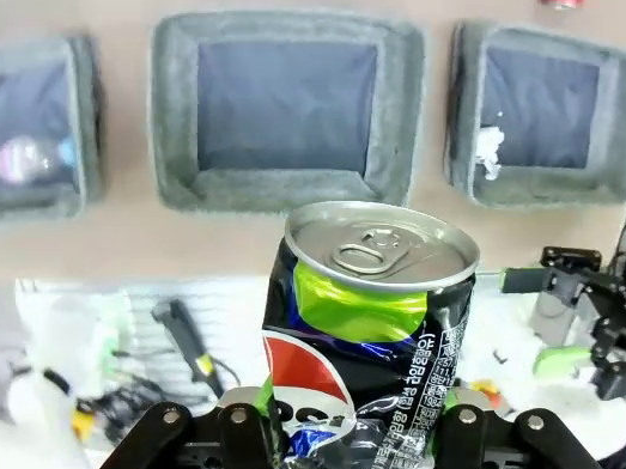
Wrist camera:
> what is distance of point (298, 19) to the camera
45 cm
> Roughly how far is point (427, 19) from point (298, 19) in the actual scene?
16 cm
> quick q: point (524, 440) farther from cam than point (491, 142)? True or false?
false
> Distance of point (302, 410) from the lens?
11 cm
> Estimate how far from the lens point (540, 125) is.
54 cm
